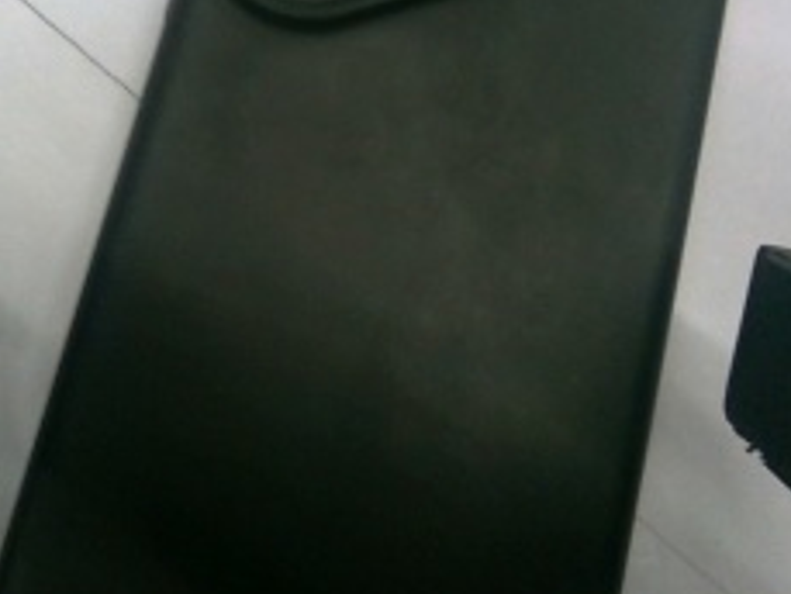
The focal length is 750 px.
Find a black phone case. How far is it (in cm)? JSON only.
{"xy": [333, 467], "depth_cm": 10.1}
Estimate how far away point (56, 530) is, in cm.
10.1
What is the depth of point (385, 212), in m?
0.104
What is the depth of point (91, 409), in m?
0.103
